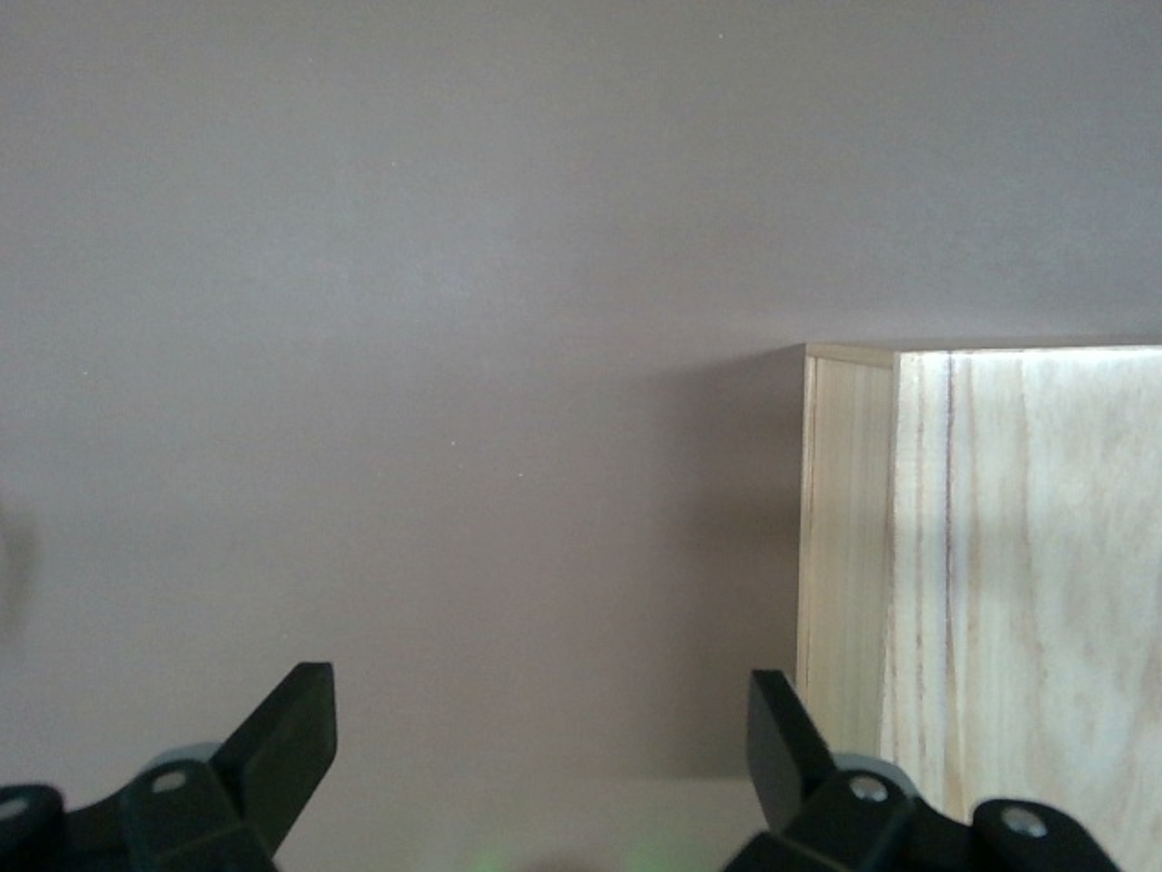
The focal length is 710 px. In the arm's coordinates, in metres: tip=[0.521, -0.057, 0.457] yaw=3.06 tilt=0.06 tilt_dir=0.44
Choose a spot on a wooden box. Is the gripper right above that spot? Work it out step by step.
Wooden box: at (983, 544)
Spot straight below the gripper: (603, 451)
Offset right in the picture ≈ 0.226 m
Offset up in the picture ≈ -0.030 m
Picture right, in the arm's axes = (cos(yaw), sin(yaw)) = (cos(3.06), sin(3.06)) = (-0.997, 0.082)
Picture up, in the arm's axes = (-sin(yaw), cos(yaw)) = (-0.082, -0.997)
Move = offset right × picture right + offset up × picture up = 0.226 × (-0.997, 0.082) + (-0.030) × (-0.082, -0.997) = (-0.223, 0.048) m
Goal = tip + move = (0.521, -0.057) + (-0.223, 0.048) = (0.298, -0.009) m
Distance to move = √((-0.223)² + 0.048²) = 0.228 m
Lined up (within 0.02 m)? 0.228 ≥ 0.02, so no
